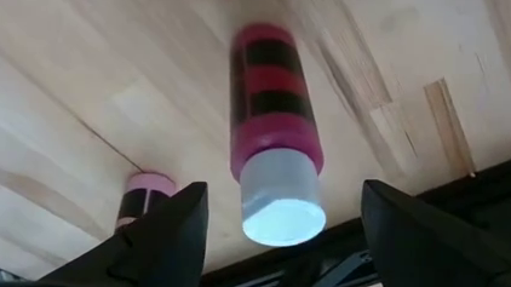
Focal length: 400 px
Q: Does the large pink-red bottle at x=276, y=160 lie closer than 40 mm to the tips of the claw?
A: Yes.
